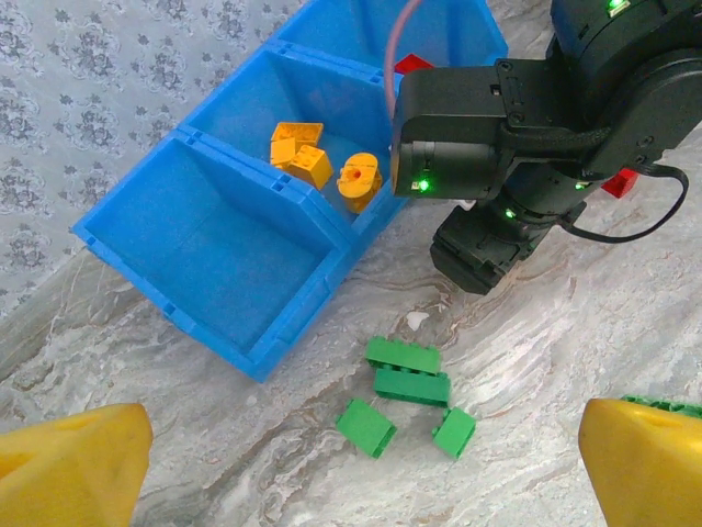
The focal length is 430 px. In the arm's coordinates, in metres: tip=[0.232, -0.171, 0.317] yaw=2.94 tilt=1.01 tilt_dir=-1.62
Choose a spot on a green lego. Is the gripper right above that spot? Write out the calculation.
Green lego: pixel (362, 423)
Spot straight below the gripper: (451, 499)
Gap right in the picture ≈ -0.064 m
Gap up in the picture ≈ 0.055 m
Picture right, in the arm's axes = (cos(yaw), sin(yaw)) = (cos(2.94), sin(2.94)) = (-0.980, 0.200)
Picture up, in the arm's axes = (-sin(yaw), cos(yaw)) = (-0.200, -0.980)
Move = gap right · picture right + gap up · picture up = -0.064 · (-0.980, 0.200) + 0.055 · (-0.200, -0.980) = (0.052, -0.067) m
Goal = tip + move = (0.232, -0.171) + (0.052, -0.067) = (0.284, -0.238) m
Length of the move = √(0.052² + (-0.067)²) = 0.085 m
Lined up (within 0.02 m)? 0.085 ≥ 0.02, so no
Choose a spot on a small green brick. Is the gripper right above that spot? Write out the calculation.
Small green brick: pixel (422, 389)
Spot straight below the gripper: (451, 499)
Gap right in the picture ≈ -0.013 m
Gap up in the picture ≈ 0.080 m
Picture right, in the arm's axes = (cos(yaw), sin(yaw)) = (cos(2.94), sin(2.94)) = (-0.980, 0.200)
Picture up, in the arm's axes = (-sin(yaw), cos(yaw)) = (-0.200, -0.980)
Move = gap right · picture right + gap up · picture up = -0.013 · (-0.980, 0.200) + 0.080 · (-0.200, -0.980) = (-0.003, -0.081) m
Goal = tip + move = (0.232, -0.171) + (-0.003, -0.081) = (0.229, -0.252) m
Length of the move = √((-0.003)² + (-0.081)²) = 0.081 m
Lined up (within 0.02 m)? 0.081 ≥ 0.02, so no
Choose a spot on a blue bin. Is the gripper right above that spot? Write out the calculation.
Blue bin: pixel (239, 249)
Spot straight below the gripper: (451, 499)
Gap right in the picture ≈ -0.218 m
Gap up in the picture ≈ 0.263 m
Picture right, in the arm's axes = (cos(yaw), sin(yaw)) = (cos(2.94), sin(2.94)) = (-0.980, 0.200)
Picture up, in the arm's axes = (-sin(yaw), cos(yaw)) = (-0.200, -0.980)
Move = gap right · picture right + gap up · picture up = -0.218 · (-0.980, 0.200) + 0.263 · (-0.200, -0.980) = (0.161, -0.301) m
Goal = tip + move = (0.232, -0.171) + (0.161, -0.301) = (0.393, -0.472) m
Length of the move = √(0.161² + (-0.301)²) = 0.341 m
Lined up (within 0.02 m)? 0.341 ≥ 0.02, so no
